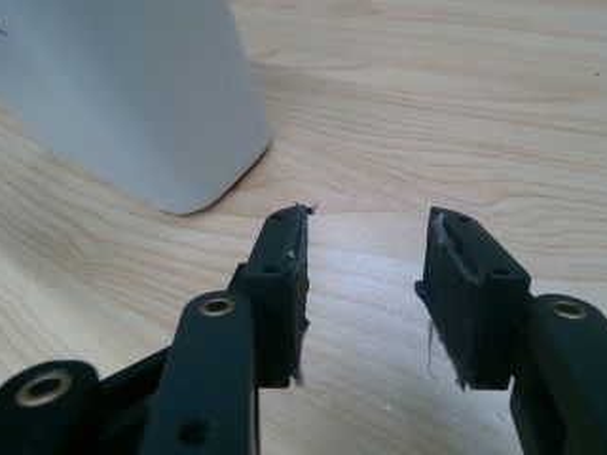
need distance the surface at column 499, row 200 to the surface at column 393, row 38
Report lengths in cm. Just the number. 14.1
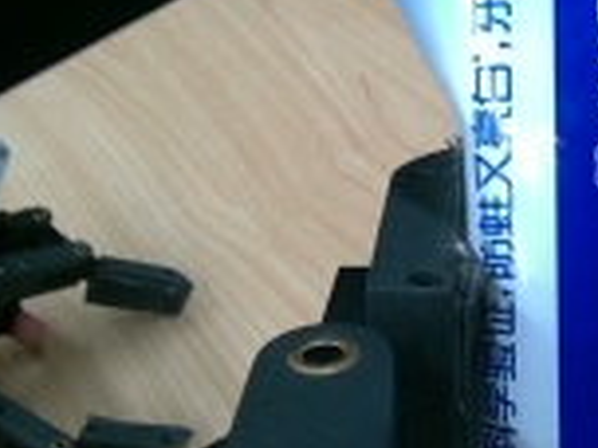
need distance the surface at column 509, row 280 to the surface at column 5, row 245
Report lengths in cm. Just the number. 29.8
